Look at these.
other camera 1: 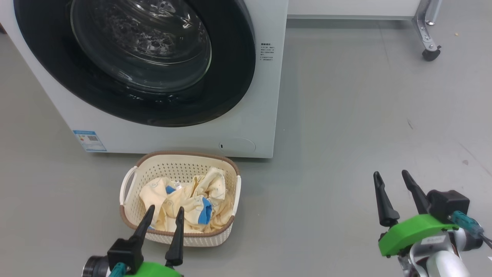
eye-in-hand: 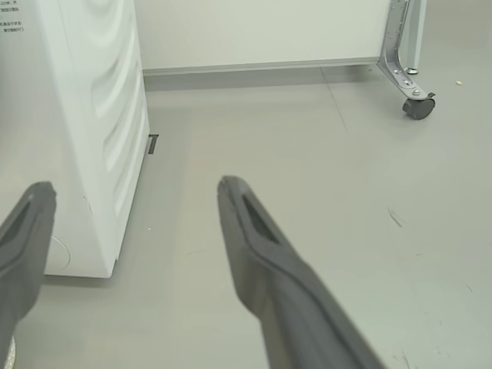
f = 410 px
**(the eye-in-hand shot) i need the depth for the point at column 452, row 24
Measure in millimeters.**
1478

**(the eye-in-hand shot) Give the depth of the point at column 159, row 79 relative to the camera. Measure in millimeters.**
1183

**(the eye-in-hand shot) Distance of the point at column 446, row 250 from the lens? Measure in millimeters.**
750

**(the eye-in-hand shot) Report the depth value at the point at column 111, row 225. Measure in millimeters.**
623

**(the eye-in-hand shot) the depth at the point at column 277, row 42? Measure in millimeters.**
1071

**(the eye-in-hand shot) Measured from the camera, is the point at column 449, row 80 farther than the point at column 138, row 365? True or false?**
True.

